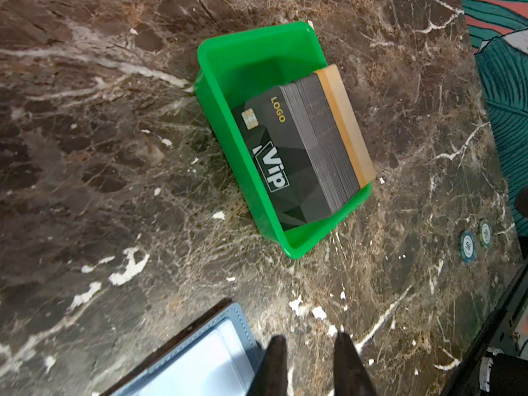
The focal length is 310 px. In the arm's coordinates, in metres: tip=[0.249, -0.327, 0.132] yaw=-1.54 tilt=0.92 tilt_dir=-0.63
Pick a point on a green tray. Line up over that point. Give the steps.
Green tray: at (240, 48)
Where the gripper would land: (180, 301)
Error right in the image ~ 0.013 m
Error up in the image ~ 0.144 m
Image right, in the arm's axes = (cos(yaw), sin(yaw)) = (cos(-1.54), sin(-1.54)) = (0.031, -1.000)
Image up, in the arm's axes = (-sin(yaw), cos(yaw)) = (1.000, 0.031)
Move = error right * image right + error up * image up = 0.013 * (0.031, -1.000) + 0.144 * (1.000, 0.031) = (0.144, -0.009) m
Goal = tip + move = (0.249, -0.327) + (0.144, -0.009) = (0.393, -0.336) m
Distance to move = sqrt(0.144**2 + (-0.009)**2) = 0.144 m
Already lined up (within 0.02 m)? 0.144 >= 0.02, so no
